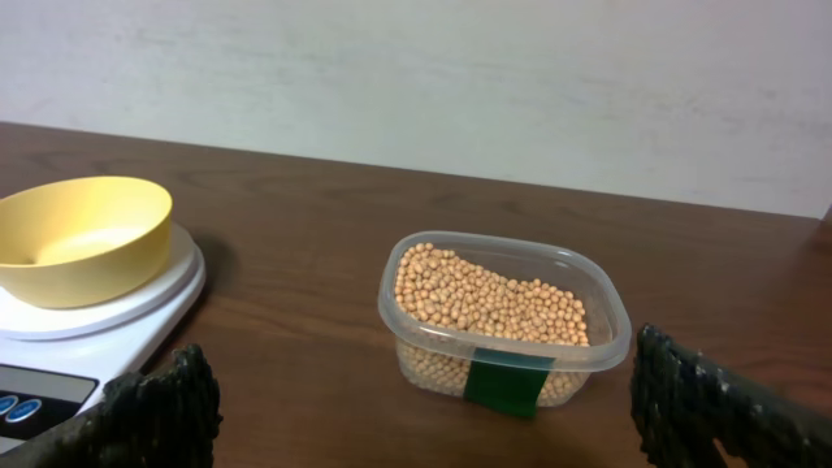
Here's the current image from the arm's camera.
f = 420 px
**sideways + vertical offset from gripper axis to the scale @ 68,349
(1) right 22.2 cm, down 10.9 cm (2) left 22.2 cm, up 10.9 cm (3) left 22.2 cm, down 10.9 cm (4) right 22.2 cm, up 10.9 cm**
3

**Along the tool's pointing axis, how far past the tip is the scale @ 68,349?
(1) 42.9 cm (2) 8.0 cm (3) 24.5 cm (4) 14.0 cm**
4

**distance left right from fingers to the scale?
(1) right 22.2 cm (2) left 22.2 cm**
2

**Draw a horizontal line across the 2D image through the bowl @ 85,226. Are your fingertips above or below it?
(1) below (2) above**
1

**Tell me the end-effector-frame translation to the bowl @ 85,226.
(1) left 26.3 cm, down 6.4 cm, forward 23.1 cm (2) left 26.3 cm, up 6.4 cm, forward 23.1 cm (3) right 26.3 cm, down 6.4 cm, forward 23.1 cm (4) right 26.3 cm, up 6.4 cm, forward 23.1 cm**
1

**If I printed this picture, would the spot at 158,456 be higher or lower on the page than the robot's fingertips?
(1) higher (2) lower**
2

